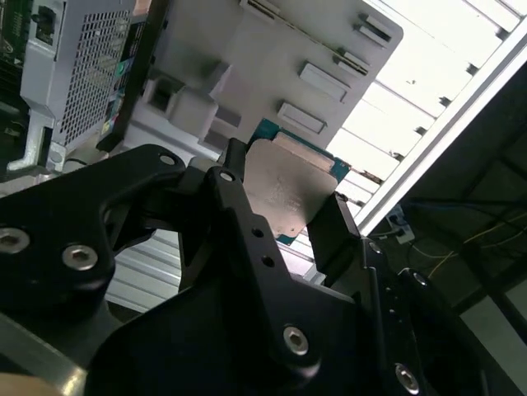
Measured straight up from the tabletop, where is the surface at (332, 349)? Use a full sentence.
The surface at (332, 349) is 33.3 cm above the tabletop.
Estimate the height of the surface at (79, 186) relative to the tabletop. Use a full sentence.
The surface at (79, 186) is 31.2 cm above the tabletop.
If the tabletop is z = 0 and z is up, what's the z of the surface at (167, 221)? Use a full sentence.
Relative to the tabletop, the height of the surface at (167, 221) is 29.4 cm.
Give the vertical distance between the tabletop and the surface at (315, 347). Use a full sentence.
Relative to the tabletop, the height of the surface at (315, 347) is 33.9 cm.
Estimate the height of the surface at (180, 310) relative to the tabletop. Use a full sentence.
The surface at (180, 310) is 33.4 cm above the tabletop.
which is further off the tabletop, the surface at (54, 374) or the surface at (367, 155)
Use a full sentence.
Of the surface at (54, 374) and the surface at (367, 155), the surface at (54, 374) is higher.
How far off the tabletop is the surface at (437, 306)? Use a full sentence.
Relative to the tabletop, the height of the surface at (437, 306) is 30.9 cm.
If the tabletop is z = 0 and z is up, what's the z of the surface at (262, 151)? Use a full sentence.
Relative to the tabletop, the height of the surface at (262, 151) is 25.2 cm.
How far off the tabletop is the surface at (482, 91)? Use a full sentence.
Measured up from the tabletop, the surface at (482, 91) is at 0.0 cm.
